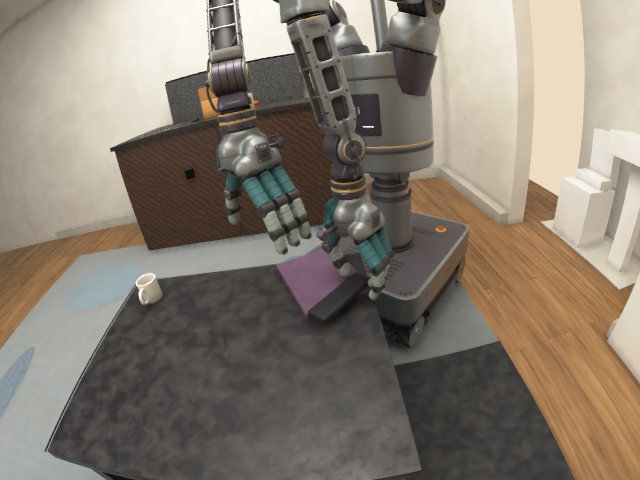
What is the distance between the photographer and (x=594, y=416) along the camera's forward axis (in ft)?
2.25

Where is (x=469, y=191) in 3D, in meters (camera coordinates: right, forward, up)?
(1.182, 2.289, 0.384)

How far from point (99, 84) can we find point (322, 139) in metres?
2.29

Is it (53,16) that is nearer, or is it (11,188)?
(53,16)

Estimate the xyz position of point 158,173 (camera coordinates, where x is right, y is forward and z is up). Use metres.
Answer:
(-1.100, 1.928, 0.453)

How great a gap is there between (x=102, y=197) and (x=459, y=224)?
3.28m

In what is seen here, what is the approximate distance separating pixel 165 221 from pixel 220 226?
1.390 feet

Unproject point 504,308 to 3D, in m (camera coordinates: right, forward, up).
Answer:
(0.853, 1.266, -0.317)

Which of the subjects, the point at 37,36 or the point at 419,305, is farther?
the point at 37,36

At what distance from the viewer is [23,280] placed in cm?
212.0

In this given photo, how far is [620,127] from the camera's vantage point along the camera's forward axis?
126.4 centimetres

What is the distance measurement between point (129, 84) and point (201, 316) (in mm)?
2589

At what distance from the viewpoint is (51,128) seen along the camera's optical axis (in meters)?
2.34

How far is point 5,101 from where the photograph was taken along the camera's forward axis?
6.790 feet

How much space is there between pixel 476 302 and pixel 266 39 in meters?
2.44

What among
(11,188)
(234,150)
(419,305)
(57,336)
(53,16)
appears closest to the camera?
(234,150)

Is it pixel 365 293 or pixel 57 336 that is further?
pixel 57 336

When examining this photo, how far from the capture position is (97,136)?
2.46 metres

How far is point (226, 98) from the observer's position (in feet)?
1.92

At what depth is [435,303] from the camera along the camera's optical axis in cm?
119.7

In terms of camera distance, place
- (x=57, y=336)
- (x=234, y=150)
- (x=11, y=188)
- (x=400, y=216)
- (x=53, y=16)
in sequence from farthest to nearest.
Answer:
(x=11, y=188)
(x=53, y=16)
(x=57, y=336)
(x=400, y=216)
(x=234, y=150)

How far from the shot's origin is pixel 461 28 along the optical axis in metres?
1.88

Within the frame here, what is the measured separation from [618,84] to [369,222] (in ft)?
6.71
